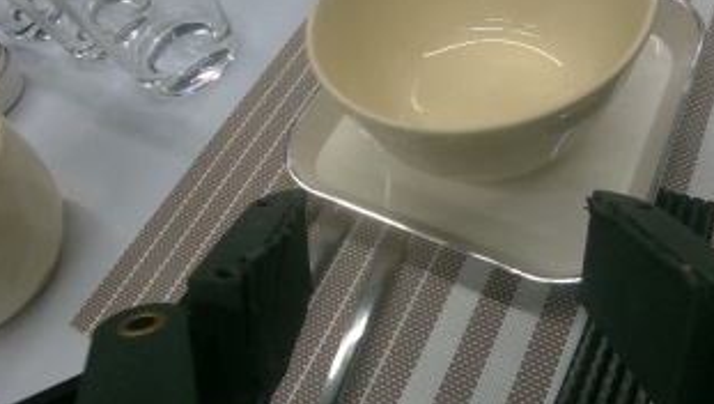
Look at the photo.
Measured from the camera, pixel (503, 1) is 21.7 centimetres away.
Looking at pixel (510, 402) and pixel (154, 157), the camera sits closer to pixel (510, 402).
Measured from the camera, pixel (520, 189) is 20.3 centimetres away.
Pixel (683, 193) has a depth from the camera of 18.0 centimetres.
